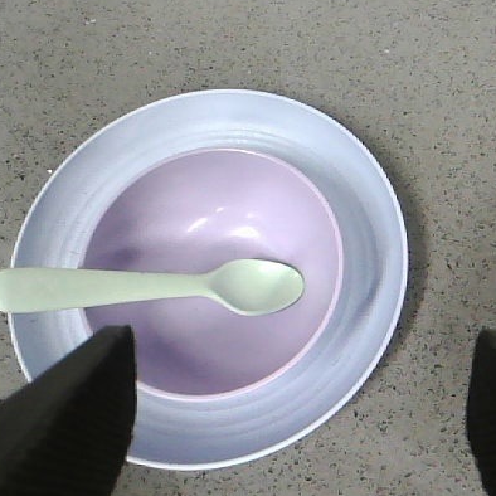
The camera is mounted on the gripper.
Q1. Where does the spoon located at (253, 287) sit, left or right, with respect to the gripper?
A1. The answer is left.

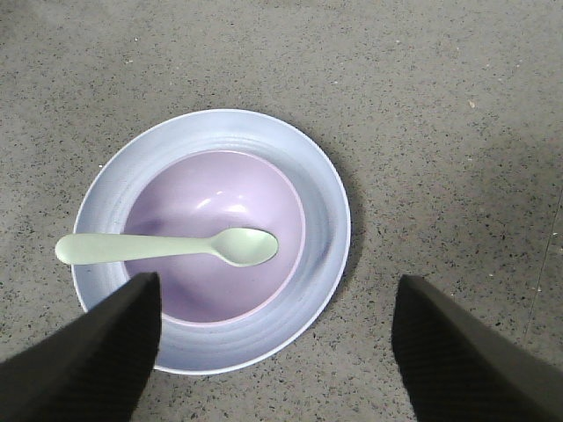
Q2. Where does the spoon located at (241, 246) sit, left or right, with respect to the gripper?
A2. The answer is left.

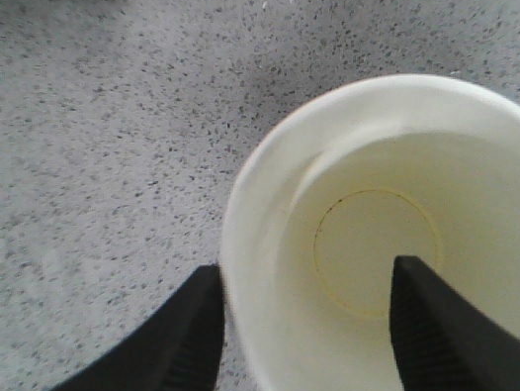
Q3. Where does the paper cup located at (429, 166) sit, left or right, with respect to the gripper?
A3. The answer is right.

